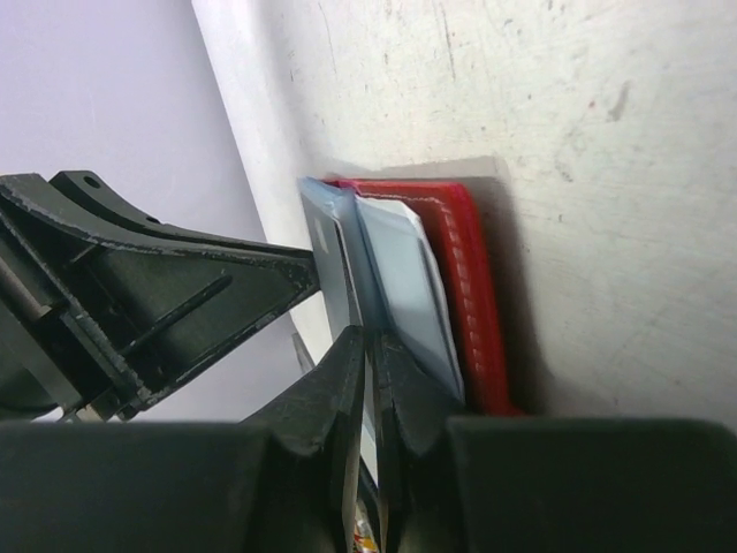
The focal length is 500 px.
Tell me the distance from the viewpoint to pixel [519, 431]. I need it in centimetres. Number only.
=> 3
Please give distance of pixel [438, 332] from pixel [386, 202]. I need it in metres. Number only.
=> 0.03
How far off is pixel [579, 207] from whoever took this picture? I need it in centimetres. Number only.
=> 6
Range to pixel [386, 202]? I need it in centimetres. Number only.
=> 11
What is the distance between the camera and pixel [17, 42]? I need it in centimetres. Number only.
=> 60
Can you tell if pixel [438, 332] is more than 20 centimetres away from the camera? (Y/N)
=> N.
